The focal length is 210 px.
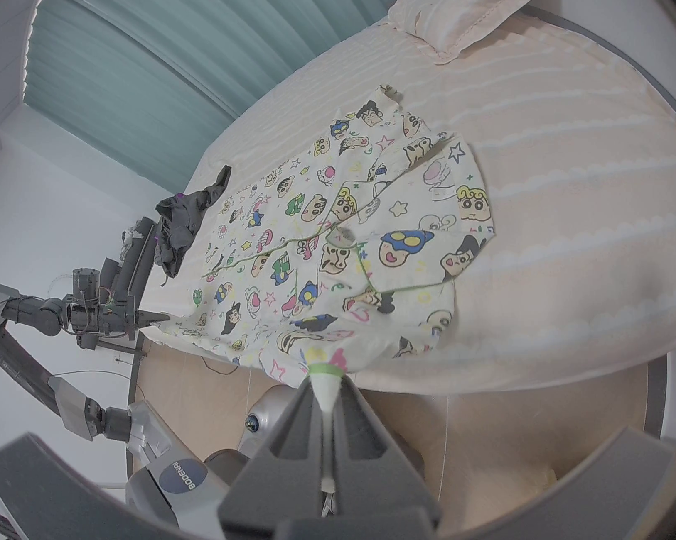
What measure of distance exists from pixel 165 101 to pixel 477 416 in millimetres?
2639

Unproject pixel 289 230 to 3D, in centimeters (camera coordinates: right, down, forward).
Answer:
(-8.0, -6.6, 34.8)

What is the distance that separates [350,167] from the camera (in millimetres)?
324

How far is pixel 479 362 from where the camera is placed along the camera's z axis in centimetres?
16.8

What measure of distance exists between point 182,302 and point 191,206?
0.37 m

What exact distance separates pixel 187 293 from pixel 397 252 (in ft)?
1.97

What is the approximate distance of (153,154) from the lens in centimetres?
163.6

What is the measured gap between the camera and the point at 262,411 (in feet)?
1.48

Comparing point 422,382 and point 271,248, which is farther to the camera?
point 271,248

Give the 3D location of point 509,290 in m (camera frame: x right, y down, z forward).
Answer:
(0.157, 0.019, 0.169)

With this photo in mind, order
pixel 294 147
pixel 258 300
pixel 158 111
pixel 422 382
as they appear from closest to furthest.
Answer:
pixel 422 382, pixel 258 300, pixel 294 147, pixel 158 111

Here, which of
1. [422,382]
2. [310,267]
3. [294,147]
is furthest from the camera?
[294,147]

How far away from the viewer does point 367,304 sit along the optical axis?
0.720 ft

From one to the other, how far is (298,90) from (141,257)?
2425 mm

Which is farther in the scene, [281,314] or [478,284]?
[281,314]

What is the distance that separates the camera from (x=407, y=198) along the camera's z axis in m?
0.26

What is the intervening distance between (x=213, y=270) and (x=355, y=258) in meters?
0.40

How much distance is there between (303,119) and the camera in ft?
1.74

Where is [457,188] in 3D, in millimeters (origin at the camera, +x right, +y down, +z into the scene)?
(136, -91, 217)

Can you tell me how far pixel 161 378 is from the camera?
1.41m

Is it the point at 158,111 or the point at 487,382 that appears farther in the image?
the point at 158,111

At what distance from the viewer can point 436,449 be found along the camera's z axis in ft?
1.44

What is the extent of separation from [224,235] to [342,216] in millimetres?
374
